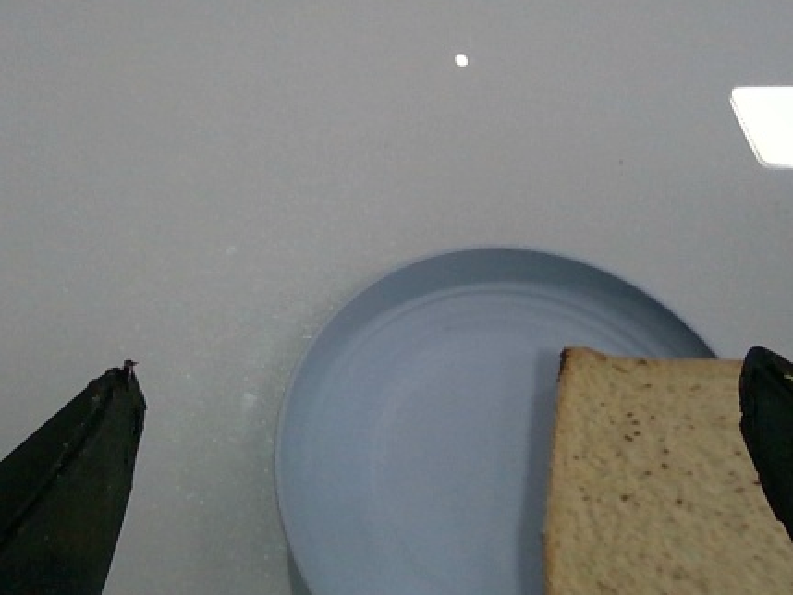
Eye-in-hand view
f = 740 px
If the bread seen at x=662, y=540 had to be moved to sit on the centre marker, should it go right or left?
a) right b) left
b) left
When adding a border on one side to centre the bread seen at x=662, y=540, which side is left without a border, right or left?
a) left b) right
a) left
